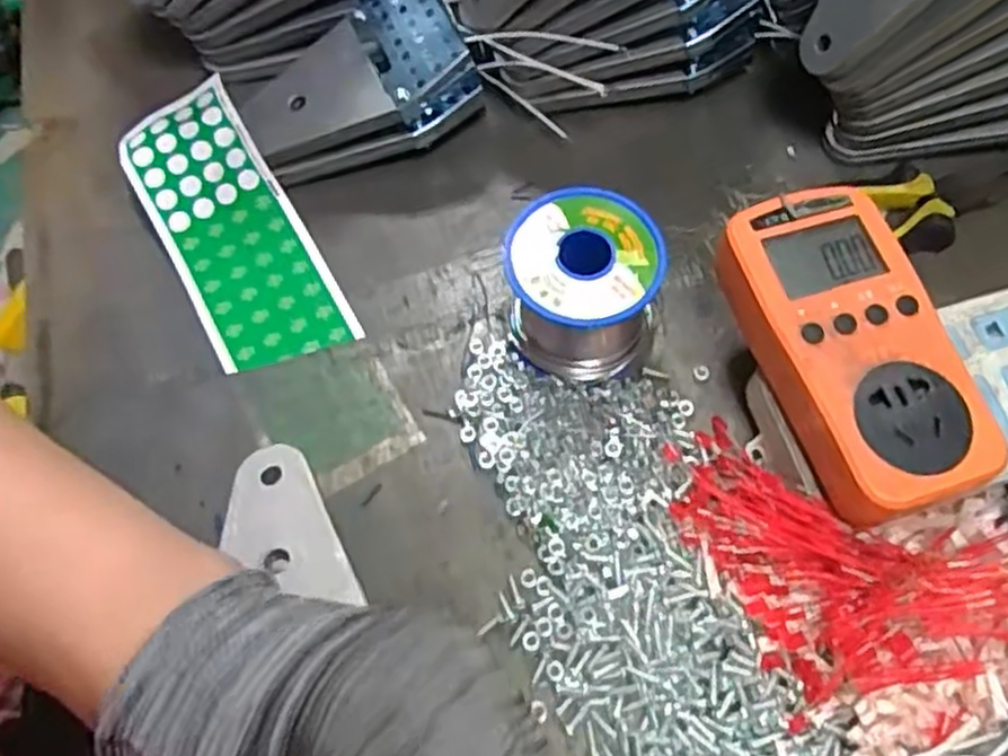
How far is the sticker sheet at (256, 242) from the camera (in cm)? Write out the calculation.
Edges: (160, 108), (296, 358)
Real size ≈ 13.6 cm
Size in pixels = sqrt((296 - 160)^2 + (358 - 108)^2) = 285 px
Focal length ≈ 820 px
Distance = focal length * real size / size in pixels = 820 * 13.6 / 285 = 39.1 cm
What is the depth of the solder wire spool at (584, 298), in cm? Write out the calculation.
Edges: (584, 187), (584, 384)
Real size ≈ 8.7 cm
Size in pixels = 384 - 187 = 197 px
Distance = focal length * real size / size in pixels = 820 * 8.7 / 197 = 36.2 cm
